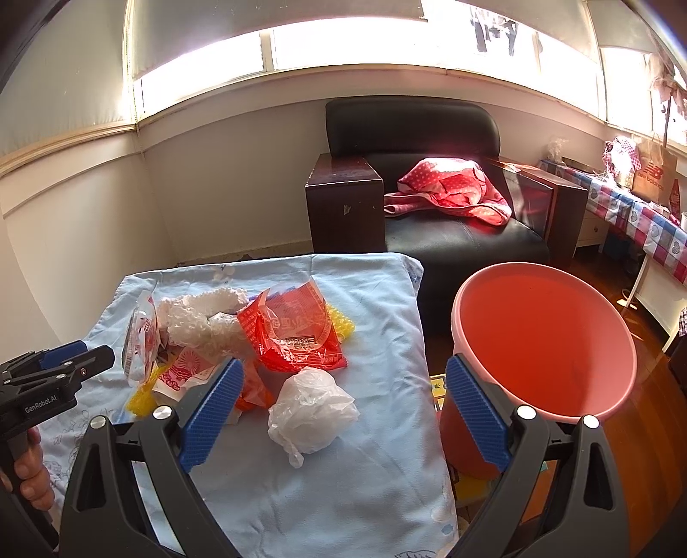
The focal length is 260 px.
Q1. In this image, which is closer: the spot at pixel (495, 151) or the pink bucket located at (545, 339)?
A1. It's the pink bucket located at (545, 339).

Q2. Does the gap between the lens and the red wrapper located at (296, 335) exceed 50 cm?
A2. No.

Q3. Answer this for the image: the spot at pixel (196, 433) closer to the camera than the spot at pixel (246, 274)?
A3. Yes.

Q4. How far are the pink bucket located at (545, 339) and the red wrapper located at (296, 335) from each other (cm)? No need to be exact.
A4. About 33 cm apart.

Q5. Estimate, in the real 3D scene, the distance from the spot at pixel (196, 433) to the spot at pixel (310, 424). Give it in cm. No need to be exact.
A5. The distance is about 10 cm.

